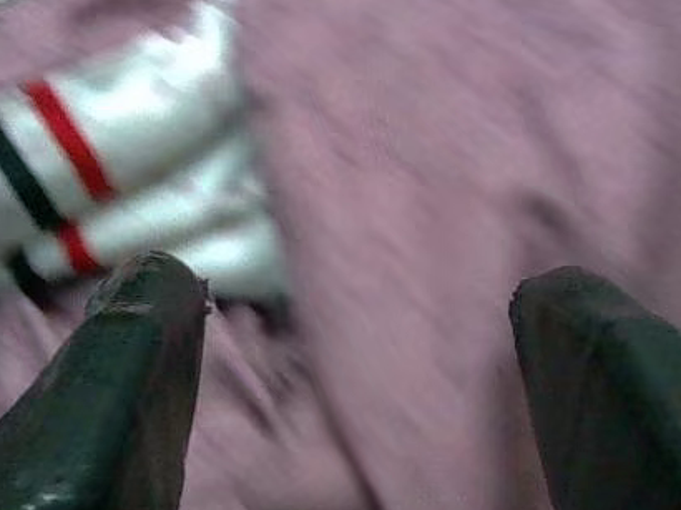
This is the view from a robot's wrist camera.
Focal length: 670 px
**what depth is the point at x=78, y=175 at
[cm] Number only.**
18.5

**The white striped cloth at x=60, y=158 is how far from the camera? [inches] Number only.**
7.2

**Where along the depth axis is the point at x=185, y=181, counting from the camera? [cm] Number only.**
19.2

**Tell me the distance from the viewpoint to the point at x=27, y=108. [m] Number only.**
0.178

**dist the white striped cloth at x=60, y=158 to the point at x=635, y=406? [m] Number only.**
0.160

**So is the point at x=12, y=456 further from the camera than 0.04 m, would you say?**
yes

